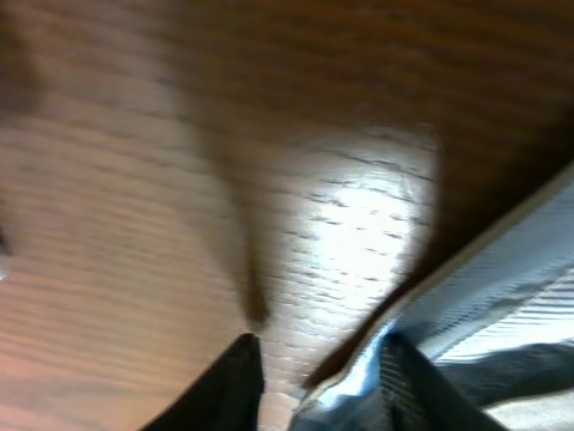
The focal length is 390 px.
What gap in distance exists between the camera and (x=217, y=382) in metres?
0.069

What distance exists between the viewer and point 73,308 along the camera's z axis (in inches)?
4.29

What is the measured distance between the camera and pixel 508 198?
6.2cm

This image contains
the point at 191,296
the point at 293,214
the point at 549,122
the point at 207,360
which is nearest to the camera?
the point at 549,122

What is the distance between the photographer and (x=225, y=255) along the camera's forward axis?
0.083 metres

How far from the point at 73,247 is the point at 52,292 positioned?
0.92 inches

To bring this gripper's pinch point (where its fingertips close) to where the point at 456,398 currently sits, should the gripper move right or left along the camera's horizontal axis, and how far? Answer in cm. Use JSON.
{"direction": "right", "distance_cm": 1.9}

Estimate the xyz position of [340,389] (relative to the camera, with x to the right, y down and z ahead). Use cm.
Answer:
(1.5, 4.9, 10.8)

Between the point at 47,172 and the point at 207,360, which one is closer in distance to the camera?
the point at 47,172

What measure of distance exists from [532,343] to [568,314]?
1.2 centimetres

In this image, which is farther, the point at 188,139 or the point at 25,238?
the point at 25,238

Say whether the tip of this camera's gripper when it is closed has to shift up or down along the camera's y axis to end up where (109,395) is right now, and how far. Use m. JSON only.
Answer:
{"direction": "down", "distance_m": 0.032}

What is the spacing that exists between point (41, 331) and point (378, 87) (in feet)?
0.394

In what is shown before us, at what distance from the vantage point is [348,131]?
59 millimetres

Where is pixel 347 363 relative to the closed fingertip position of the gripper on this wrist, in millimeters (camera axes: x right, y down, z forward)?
(9, 6, 10)

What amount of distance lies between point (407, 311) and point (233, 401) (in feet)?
0.129

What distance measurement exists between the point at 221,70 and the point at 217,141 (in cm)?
1.2

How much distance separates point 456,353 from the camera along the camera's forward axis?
0.288 feet

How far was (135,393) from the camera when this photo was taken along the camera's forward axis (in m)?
0.142

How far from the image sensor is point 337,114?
0.189ft

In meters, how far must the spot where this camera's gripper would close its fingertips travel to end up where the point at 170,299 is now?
0.039

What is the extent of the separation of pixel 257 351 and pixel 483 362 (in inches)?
2.13

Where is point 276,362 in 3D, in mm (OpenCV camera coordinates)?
(-3, 42, 111)

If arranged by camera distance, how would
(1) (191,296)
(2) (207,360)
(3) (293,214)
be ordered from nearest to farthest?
(3) (293,214) < (1) (191,296) < (2) (207,360)

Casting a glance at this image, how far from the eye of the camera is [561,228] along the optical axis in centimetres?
5.9

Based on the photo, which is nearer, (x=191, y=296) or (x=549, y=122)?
(x=549, y=122)

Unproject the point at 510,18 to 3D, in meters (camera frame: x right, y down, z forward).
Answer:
(0.027, -0.024, 0.045)
